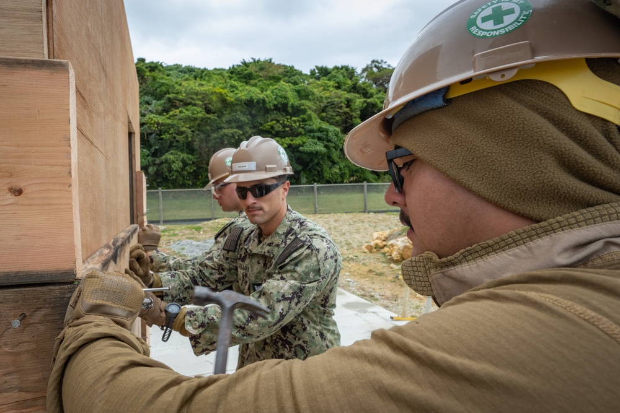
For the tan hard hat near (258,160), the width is 0.6 feet.
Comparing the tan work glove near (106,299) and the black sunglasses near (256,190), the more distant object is the black sunglasses.
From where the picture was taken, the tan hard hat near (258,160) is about 5.9 feet away.
